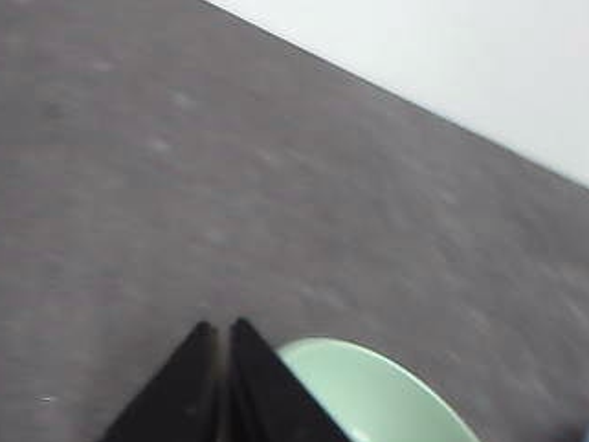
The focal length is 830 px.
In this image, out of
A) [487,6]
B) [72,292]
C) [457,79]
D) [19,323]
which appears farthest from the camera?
[457,79]

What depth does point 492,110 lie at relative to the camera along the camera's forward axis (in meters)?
0.881

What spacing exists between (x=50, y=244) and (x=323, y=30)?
44.6 cm

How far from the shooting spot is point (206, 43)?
0.695 metres

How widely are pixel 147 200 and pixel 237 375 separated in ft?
1.303

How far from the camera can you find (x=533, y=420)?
1.854ft

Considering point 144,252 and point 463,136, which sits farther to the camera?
point 463,136

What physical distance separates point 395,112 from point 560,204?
0.205 meters

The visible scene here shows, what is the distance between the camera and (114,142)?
1.693 feet

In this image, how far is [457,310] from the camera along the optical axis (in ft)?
2.002

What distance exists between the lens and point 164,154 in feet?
1.763

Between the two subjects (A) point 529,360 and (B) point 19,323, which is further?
(A) point 529,360

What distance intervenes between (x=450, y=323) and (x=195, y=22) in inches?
13.03

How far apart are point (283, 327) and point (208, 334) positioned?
36.9 centimetres

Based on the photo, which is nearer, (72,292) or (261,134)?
(72,292)

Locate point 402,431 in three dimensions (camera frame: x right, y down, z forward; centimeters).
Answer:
(5.2, 10.1, 42.1)

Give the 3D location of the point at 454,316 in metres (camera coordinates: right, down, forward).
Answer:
(0.111, 0.066, 0.604)

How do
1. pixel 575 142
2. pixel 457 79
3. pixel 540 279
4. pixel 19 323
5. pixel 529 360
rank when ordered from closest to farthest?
pixel 19 323
pixel 529 360
pixel 540 279
pixel 457 79
pixel 575 142

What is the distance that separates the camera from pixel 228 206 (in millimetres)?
538

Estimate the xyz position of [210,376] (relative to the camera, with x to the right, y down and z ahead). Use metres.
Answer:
(-0.010, 0.019, 0.104)

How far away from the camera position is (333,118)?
0.730 metres

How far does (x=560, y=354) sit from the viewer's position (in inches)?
25.67

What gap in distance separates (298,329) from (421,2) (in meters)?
0.413
